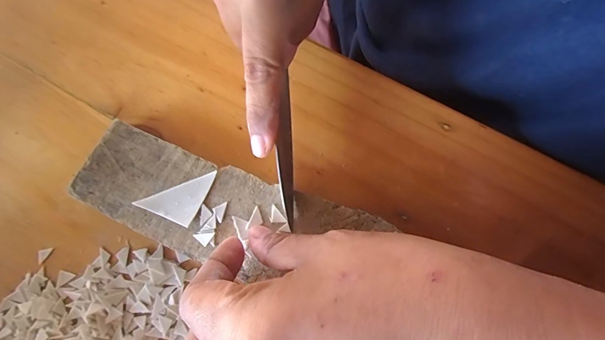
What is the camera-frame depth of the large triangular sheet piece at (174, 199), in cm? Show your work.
Edge pixels: (131, 204), (217, 171)
Physical size across the view ≈ 5.0 cm
Size in pixels = √((217 − 131)² + (204 − 171)²) = 92 px
Focal length ≈ 340 px
Depth = focal length × physical size / size in pixels = 340 × 5.0 / 92 = 18.5 cm
